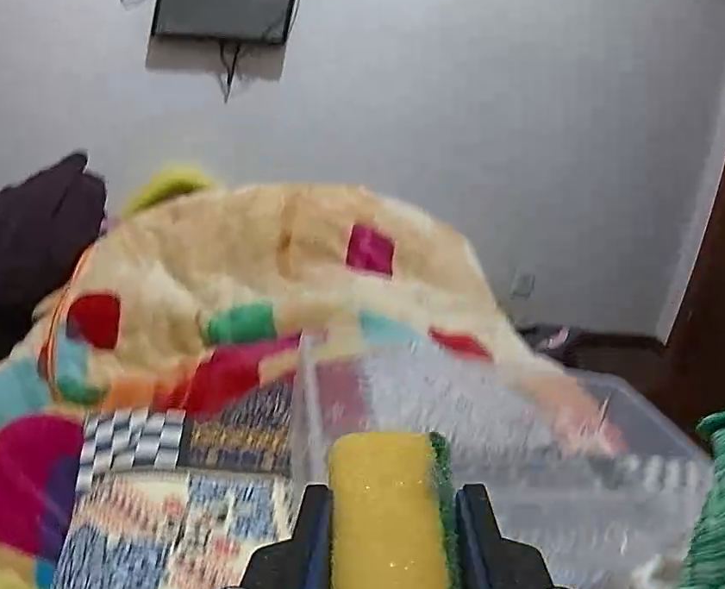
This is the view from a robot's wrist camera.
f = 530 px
### Looking at this photo, is pixel (588,293) or pixel (41,420) farther from where the picture was taken?
Pixel (588,293) is farther.

### Say whether pixel (137,82) is located less than 20 inches from the camera that shot this. Answer yes or no.
no

### Of pixel (468,9) and pixel (26,499), which lies nearer to the camera?
Closer: pixel (26,499)

### depth from camera for pixel (476,440)
About 17 inches.

### Give me the depth of pixel (50,324).
Depth: 26 inches.

### How distant is pixel (468,9) from pixel (50,324)?
I'd say 60 inches.

